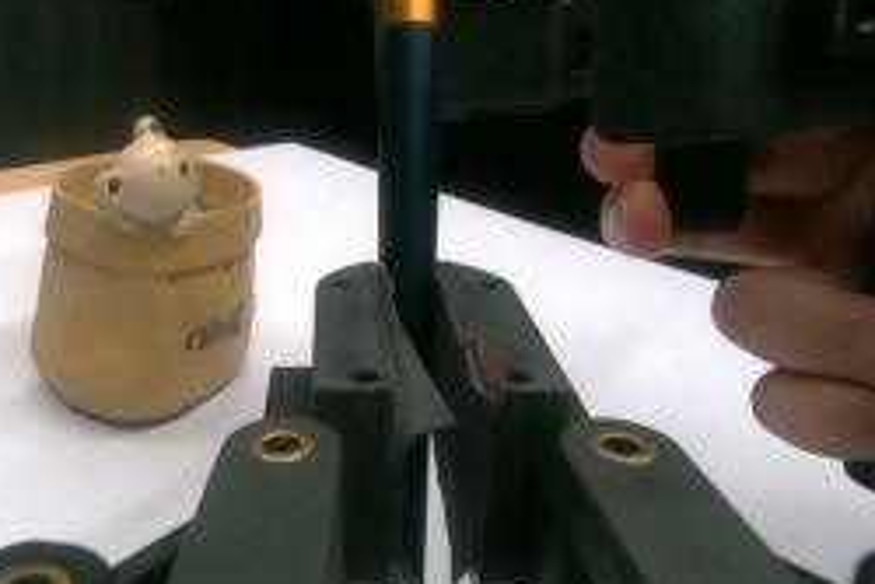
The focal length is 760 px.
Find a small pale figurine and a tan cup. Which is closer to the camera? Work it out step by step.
Small pale figurine: pixel (148, 180), depth ~ 22.8 cm
Tan cup: pixel (145, 316), depth ~ 25.4 cm
Comparison: 22.8 < 25.4
Closer: small pale figurine
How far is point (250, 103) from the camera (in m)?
1.49
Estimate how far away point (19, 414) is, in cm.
27.2
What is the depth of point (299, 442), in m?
0.07
